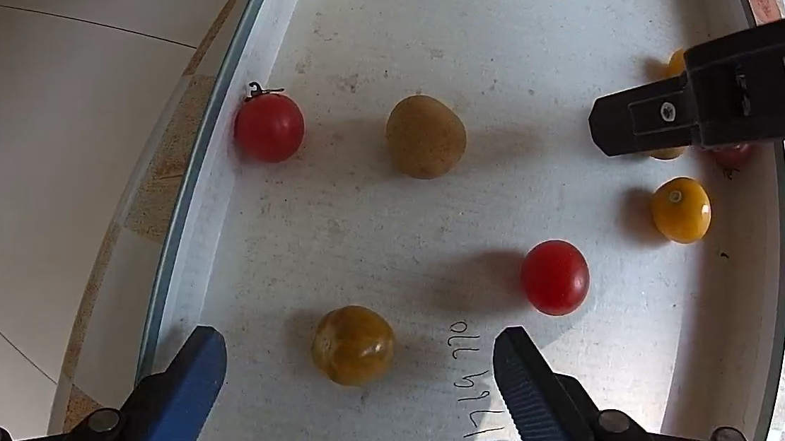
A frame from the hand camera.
Prompt: The tan round fruit at column 424, row 136: which way does the stemmed red tomato at column 269, row 127 have to move to get there, right or left?
a) left
b) right
Response: b

Prompt: Is the brownish-yellow tomato at column 353, row 346 too wide for a 5 cm grip?
a) No
b) Yes
Response: a

Prompt: i want the brownish-yellow tomato at column 353, row 346 where the stemmed red tomato at column 269, row 127 is. how far left/right, up/down and forward/back in camera terms?
a) 2.6 cm to the left, 6.2 cm down, 1.6 cm forward
b) 2.6 cm to the right, 6.2 cm up, 1.6 cm forward
c) 2.6 cm to the right, 6.2 cm down, 1.6 cm forward
d) 2.6 cm to the left, 6.2 cm up, 1.6 cm forward
Response: d

